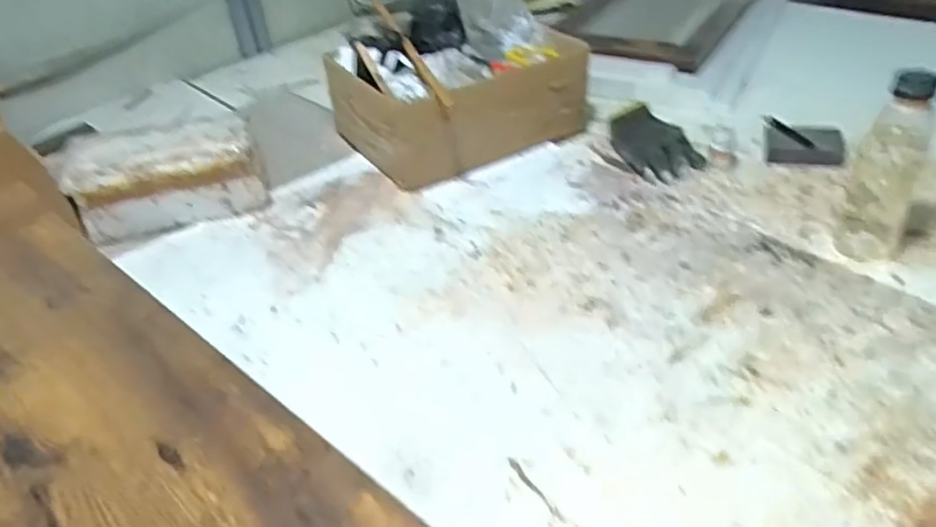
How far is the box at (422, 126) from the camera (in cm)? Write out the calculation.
Edges: (334, 122), (586, 95)
Physical size: about 37.3 cm
Apparent size = sqrt((586 - 334)^2 + (122 - 95)^2) = 253 px
Focal length: about 680 px
Distance = focal length * physical size / apparent size = 680 * 37.3 / 253 = 100.3 cm
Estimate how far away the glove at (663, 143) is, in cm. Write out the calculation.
Edges: (624, 110), (678, 177)
Physical size: about 12.2 cm
Apparent size = sqrt((678 - 624)^2 + (177 - 110)^2) = 86 px
Distance = focal length * physical size / apparent size = 680 * 12.2 / 86 = 96.5 cm
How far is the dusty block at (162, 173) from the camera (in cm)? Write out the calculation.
Edges: (65, 196), (257, 152)
Physical size: about 26.1 cm
Apparent size = sqrt((257 - 65)^2 + (196 - 152)^2) = 197 px
Distance = focal length * physical size / apparent size = 680 * 26.1 / 197 = 90.1 cm
